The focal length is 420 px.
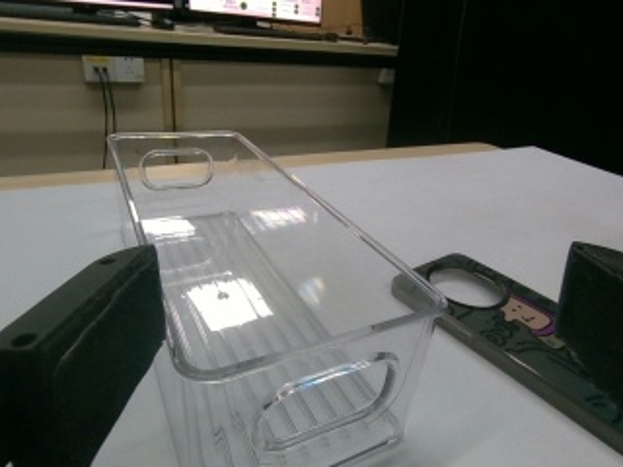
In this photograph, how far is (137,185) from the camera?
33.4cm

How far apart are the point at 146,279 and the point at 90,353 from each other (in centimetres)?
2.2

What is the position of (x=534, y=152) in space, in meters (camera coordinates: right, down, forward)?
(0.363, -0.132, 0.679)

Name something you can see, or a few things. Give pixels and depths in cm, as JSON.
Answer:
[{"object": "case", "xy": [511, 323], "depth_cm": 25.3}, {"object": "tray", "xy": [277, 292], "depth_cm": 27.9}]

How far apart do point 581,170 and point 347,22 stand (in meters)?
1.977

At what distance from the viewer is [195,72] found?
1.489 metres

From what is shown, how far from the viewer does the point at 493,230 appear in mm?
400

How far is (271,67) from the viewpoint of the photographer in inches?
64.36

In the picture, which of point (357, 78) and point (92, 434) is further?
point (357, 78)

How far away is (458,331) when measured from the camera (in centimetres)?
25.0

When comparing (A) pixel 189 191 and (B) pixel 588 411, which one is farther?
(A) pixel 189 191

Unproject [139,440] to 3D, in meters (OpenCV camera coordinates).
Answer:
(-0.074, 0.089, 0.182)

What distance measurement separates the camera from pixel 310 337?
0.244 metres

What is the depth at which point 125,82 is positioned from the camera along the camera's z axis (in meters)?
1.357

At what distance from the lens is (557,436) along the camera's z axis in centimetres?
19.7

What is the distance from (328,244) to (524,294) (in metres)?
0.148

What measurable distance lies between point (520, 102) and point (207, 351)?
5.161 ft
